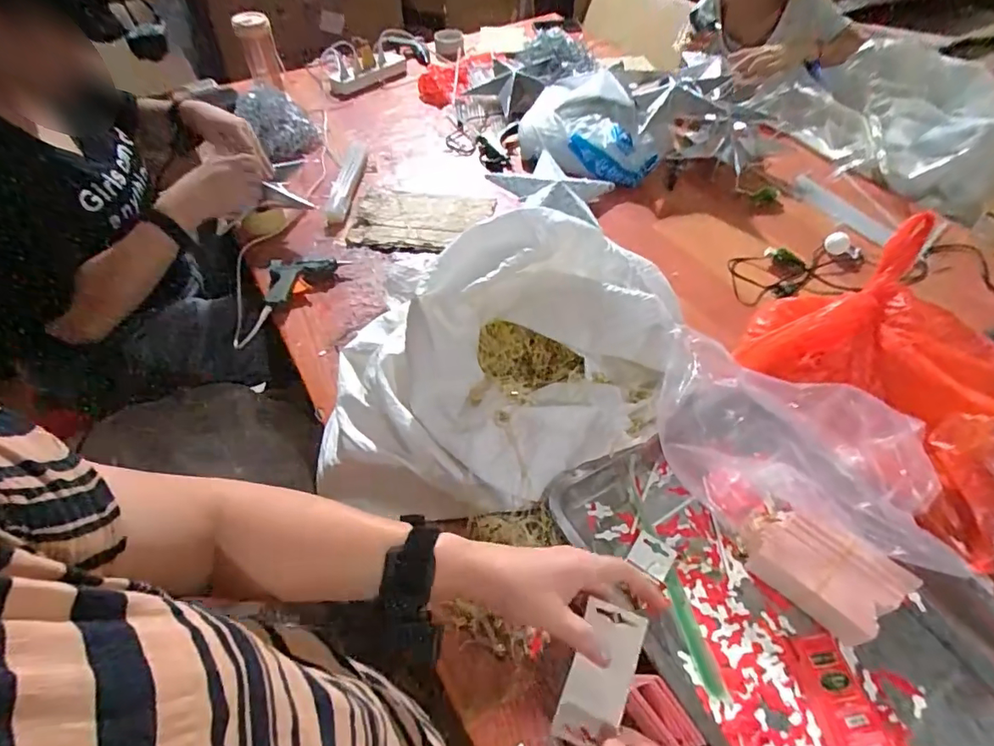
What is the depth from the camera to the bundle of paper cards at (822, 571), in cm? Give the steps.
Edge pixels: (757, 519), (882, 614)
True size across the line of sight ≈ 17.1 cm
Size in the image = √((882 - 757)² + (614 - 519)²) = 157 px
Focal length ≈ 510 px
Depth = focal length · true size / size in the image = 510 · 17.1 / 157 = 55.5 cm
